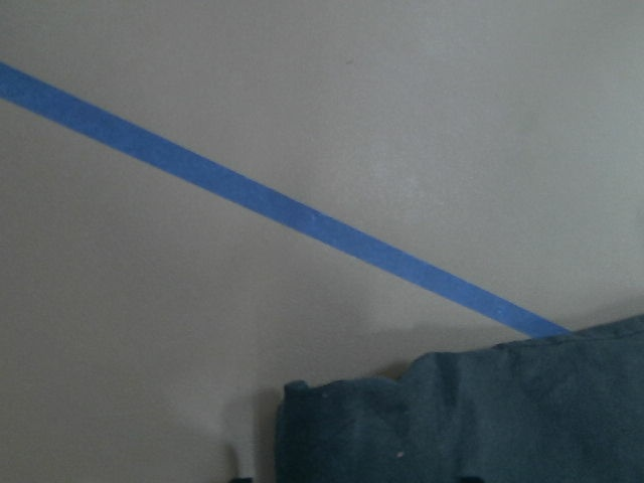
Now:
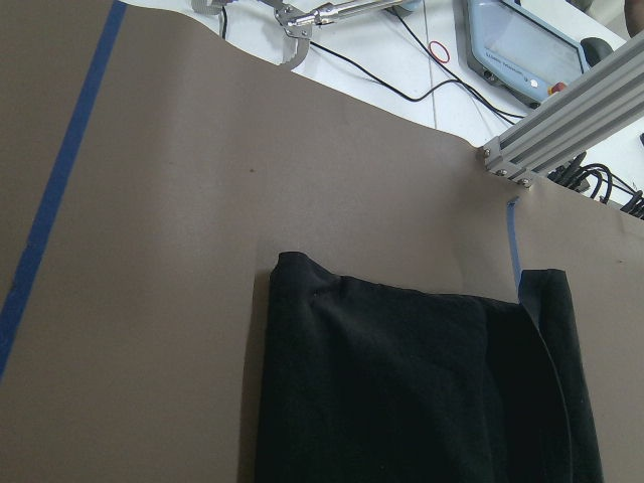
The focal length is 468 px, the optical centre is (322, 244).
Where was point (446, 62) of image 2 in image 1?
out of view
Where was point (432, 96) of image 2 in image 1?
out of view
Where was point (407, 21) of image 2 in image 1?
out of view
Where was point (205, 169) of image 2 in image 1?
out of view
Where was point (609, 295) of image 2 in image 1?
out of view
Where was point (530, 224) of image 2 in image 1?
out of view
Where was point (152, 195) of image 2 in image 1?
out of view
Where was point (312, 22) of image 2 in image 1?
out of view
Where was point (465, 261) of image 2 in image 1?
out of view
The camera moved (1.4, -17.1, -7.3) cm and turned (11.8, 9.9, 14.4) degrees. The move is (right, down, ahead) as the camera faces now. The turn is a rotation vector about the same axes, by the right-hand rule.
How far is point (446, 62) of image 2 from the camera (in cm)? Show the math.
Same point in image 1: out of view, so can't triangulate
Depth by eye: about 74.2 cm
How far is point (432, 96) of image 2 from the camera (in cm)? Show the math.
Same point in image 1: out of view, so can't triangulate
Depth by eye: about 68.9 cm
